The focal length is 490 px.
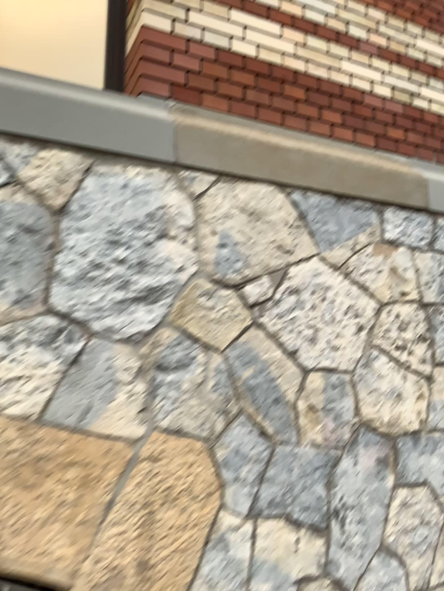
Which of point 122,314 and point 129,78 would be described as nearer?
point 122,314

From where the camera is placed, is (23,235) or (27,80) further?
(27,80)

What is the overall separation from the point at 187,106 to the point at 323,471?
1519 millimetres

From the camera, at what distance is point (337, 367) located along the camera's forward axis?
195cm

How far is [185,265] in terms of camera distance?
1724mm

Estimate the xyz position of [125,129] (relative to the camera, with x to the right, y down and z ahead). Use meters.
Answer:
(-0.33, -0.55, 1.70)

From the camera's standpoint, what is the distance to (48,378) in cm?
146

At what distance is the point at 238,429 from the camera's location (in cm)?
172

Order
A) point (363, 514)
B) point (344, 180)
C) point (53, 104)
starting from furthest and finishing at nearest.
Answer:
1. point (344, 180)
2. point (363, 514)
3. point (53, 104)

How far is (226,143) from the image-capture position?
74.7 inches

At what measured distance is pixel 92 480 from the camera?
147 centimetres

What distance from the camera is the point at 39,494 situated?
4.60ft

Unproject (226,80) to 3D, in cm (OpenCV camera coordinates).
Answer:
(2, -87, 207)

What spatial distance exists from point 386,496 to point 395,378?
1.53 ft

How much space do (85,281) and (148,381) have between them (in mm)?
376

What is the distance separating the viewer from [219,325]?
1.75 meters

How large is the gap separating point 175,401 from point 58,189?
786mm

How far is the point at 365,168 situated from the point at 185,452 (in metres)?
1.43

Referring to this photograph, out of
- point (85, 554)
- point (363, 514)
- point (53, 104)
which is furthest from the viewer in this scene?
point (363, 514)

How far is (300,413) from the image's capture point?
1.84 metres

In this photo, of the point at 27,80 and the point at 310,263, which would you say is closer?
the point at 27,80

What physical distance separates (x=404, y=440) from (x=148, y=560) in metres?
1.13

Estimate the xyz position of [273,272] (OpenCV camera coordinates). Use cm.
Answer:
(20, -6, 188)
